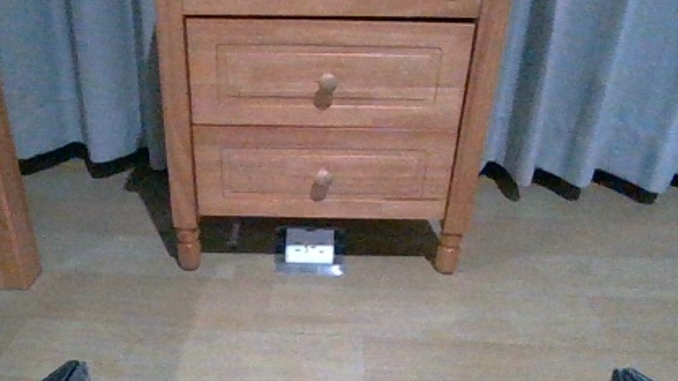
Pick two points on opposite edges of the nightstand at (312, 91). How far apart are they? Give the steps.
Actual size ≈ 43.9 cm
Edges: (163, 89), (492, 95)
Size in the image = √((492 - 163)² + (95 - 89)²) = 329 px
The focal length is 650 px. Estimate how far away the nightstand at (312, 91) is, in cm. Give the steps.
Depth = focal length · actual size / size in the image = 650 · 43.9 / 329 = 86.7 cm
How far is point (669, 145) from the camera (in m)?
1.085
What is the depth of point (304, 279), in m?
1.033
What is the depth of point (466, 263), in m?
1.072
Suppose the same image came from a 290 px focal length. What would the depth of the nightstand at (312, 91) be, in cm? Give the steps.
Depth = focal length · actual size / size in the image = 290 · 43.9 / 329 = 38.7 cm
